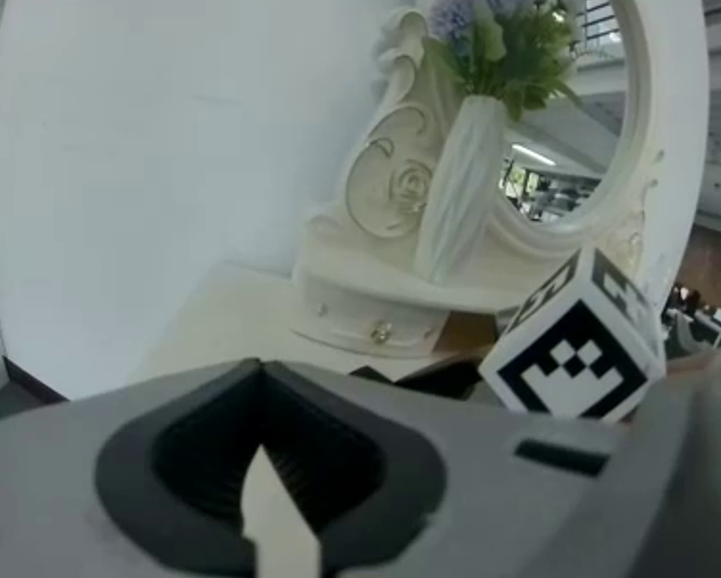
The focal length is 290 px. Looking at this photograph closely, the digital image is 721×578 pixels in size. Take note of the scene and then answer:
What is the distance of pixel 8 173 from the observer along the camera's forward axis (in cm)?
30.0

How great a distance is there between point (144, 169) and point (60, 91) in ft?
0.901

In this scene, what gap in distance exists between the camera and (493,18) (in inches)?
7.78

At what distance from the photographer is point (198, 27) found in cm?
28.8

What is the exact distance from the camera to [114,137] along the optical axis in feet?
1.100

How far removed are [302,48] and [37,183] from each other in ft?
2.053

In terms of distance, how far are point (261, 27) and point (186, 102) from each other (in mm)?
176

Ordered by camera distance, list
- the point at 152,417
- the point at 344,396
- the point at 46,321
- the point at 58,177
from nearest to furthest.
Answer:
the point at 152,417 < the point at 344,396 < the point at 58,177 < the point at 46,321

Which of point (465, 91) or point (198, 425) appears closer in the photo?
point (198, 425)

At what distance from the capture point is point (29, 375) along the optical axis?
0.553 m

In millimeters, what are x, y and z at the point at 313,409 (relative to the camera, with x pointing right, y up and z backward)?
(-12, -35, -82)

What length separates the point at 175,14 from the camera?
0.267 metres

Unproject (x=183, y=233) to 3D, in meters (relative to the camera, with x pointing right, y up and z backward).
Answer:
(-0.305, 0.088, -0.433)

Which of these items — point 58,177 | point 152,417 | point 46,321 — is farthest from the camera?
point 46,321

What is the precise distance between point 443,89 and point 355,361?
33.7 centimetres

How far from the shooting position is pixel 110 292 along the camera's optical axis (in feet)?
1.516

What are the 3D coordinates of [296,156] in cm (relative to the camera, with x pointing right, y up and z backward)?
(-9.2, 20.3, -40.7)

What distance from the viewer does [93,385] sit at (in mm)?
570

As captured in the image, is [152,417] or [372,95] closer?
[152,417]

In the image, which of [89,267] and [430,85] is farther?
[89,267]

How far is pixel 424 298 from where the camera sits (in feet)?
1.048

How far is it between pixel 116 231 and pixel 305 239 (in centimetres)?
38.8

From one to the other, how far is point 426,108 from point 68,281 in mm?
780
